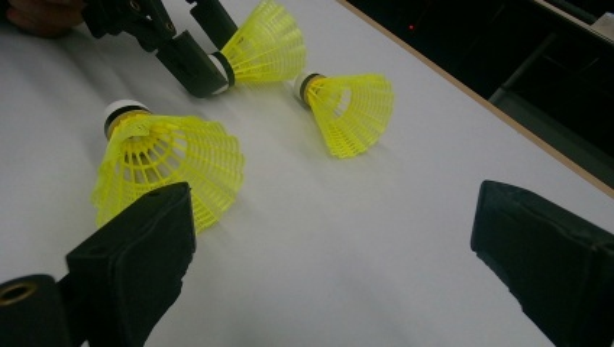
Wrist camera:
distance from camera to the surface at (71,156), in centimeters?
16.2
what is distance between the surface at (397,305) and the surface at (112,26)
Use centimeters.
21.8
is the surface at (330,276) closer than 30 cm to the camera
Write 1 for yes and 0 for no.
1
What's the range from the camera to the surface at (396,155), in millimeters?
266
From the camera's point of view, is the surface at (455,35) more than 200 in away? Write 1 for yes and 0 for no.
0
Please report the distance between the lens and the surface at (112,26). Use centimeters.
17.1
